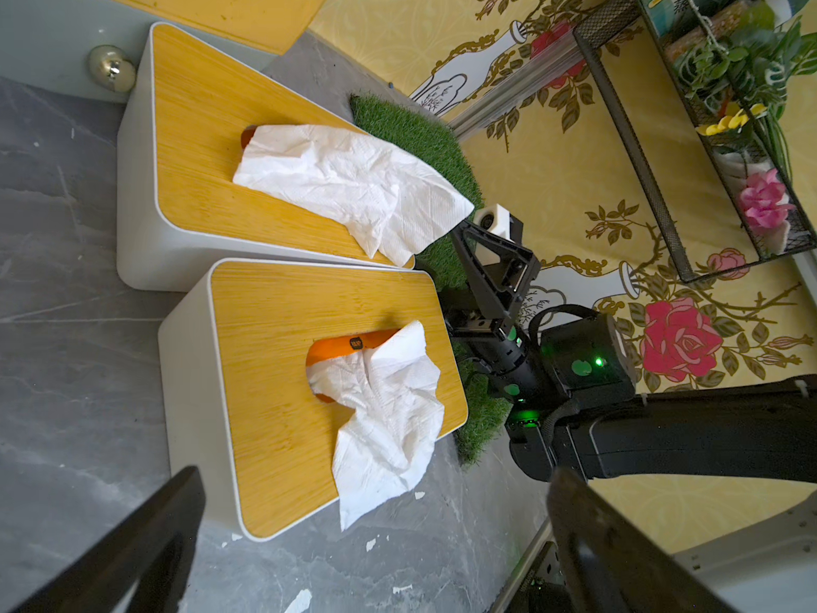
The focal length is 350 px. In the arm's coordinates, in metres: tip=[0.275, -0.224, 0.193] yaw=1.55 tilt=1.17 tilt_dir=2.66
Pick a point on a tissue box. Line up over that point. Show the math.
Tissue box: at (250, 425)
Where the gripper would land: (143, 491)
Error right in the picture ≈ 0.010 m
Error up in the picture ≈ 0.025 m
Picture right, in the arm's axes = (cos(yaw), sin(yaw)) = (cos(1.55), sin(1.55)) = (0.021, 1.000)
Picture up, in the arm's axes = (-sin(yaw), cos(yaw)) = (-1.000, 0.021)
Move = error right · picture right + error up · picture up = 0.010 · (0.021, 1.000) + 0.025 · (-1.000, 0.021) = (-0.025, 0.011) m
New position = tip + move = (0.275, -0.224) + (-0.025, 0.011) = (0.250, -0.213) m
Distance to move = √((-0.025)² + 0.011²) = 0.027 m
Lined up before the move (within 0.02 m)? 0.027 ≥ 0.02, so no
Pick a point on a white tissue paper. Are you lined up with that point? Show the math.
White tissue paper: at (338, 172)
Where the gripper would land: (143, 491)
Error right in the picture ≈ 0.023 m
Error up in the picture ≈ 0.160 m
Picture right, in the arm's axes = (cos(yaw), sin(yaw)) = (cos(1.55), sin(1.55)) = (0.021, 1.000)
Picture up, in the arm's axes = (-sin(yaw), cos(yaw)) = (-1.000, 0.021)
Move = error right · picture right + error up · picture up = 0.023 · (0.021, 1.000) + 0.160 · (-1.000, 0.021) = (-0.160, 0.026) m
New position = tip + move = (0.275, -0.224) + (-0.160, 0.026) = (0.115, -0.198) m
Distance to move = √((-0.160)² + 0.026²) = 0.162 m
Lined up (within 0.02 m)? 0.162 ≥ 0.02, so no
